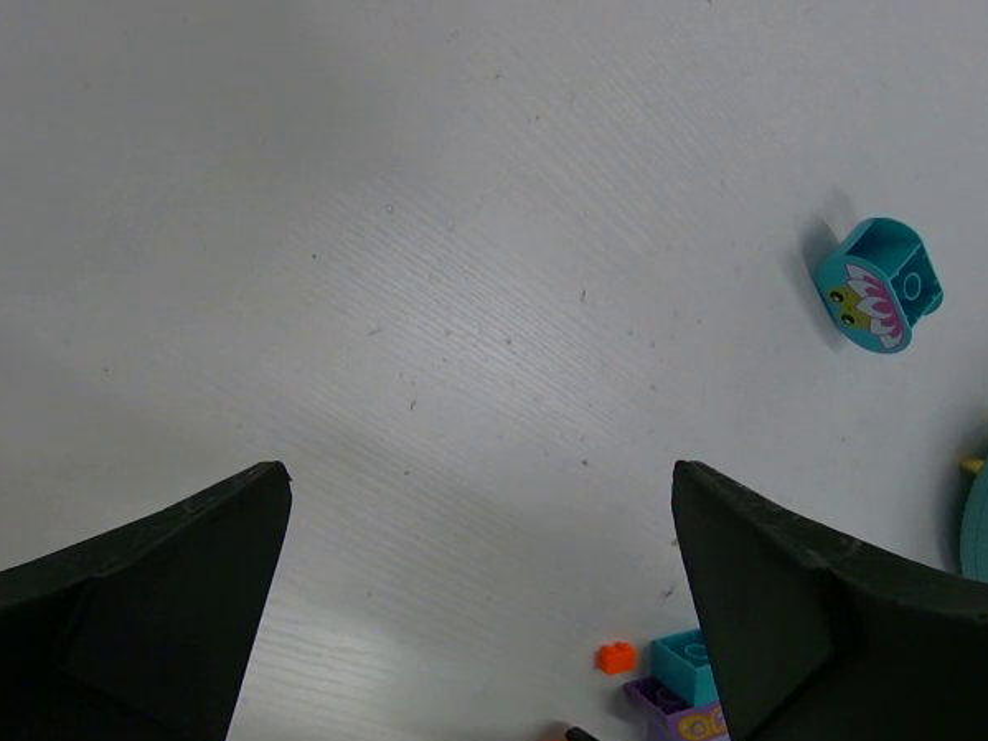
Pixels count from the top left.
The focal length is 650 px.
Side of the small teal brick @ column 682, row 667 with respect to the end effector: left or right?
Right
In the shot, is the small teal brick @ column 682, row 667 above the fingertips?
No
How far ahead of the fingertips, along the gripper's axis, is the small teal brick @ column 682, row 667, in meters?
Approx. 0.012 m
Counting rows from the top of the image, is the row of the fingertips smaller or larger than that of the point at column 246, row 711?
Smaller
